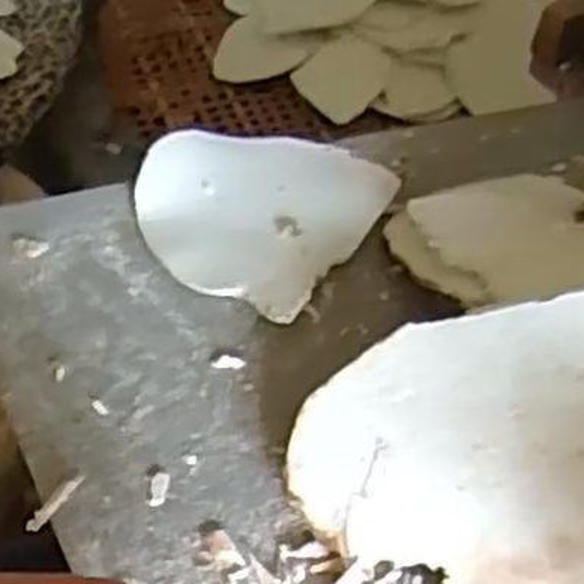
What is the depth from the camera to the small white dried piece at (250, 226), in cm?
58.5
